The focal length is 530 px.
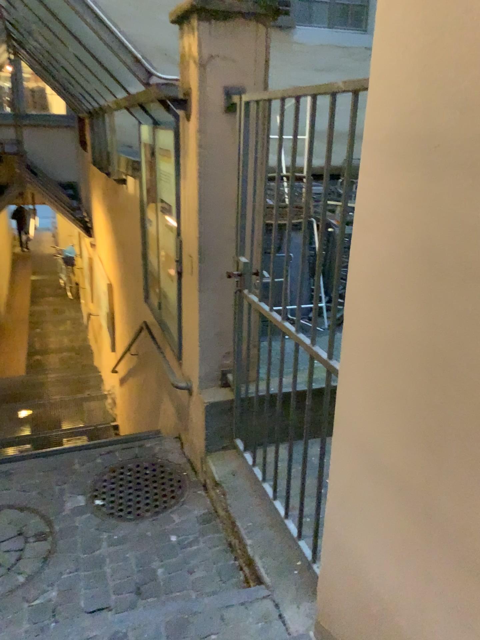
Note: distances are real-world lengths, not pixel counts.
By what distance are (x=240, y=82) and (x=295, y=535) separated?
195 cm

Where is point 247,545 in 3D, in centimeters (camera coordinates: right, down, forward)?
(4, 99, 225)

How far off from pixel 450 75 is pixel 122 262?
4.07m

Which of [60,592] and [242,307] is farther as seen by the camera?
[242,307]

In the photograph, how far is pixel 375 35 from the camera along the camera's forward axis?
3.40 ft

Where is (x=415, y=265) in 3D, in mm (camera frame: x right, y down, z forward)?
(335, -91, 1006)

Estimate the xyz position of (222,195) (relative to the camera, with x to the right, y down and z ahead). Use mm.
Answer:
(-76, -546, 2449)

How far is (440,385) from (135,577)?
5.89ft

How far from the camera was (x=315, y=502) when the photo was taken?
7.14 ft

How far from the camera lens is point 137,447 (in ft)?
10.6

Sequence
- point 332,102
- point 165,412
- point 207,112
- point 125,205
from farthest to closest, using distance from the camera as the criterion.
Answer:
point 125,205, point 165,412, point 207,112, point 332,102

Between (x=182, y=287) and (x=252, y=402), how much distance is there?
2.36 feet

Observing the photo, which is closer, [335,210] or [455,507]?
[455,507]

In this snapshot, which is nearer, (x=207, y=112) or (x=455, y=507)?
(x=455, y=507)

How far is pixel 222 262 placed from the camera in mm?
2547

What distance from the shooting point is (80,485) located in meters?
2.84

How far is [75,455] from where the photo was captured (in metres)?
3.06

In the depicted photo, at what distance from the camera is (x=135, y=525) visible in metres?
2.55

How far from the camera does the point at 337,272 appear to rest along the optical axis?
1670 mm

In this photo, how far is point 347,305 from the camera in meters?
1.23

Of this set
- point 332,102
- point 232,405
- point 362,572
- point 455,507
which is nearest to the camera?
point 455,507

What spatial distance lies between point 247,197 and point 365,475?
1475mm

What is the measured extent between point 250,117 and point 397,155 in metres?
1.38
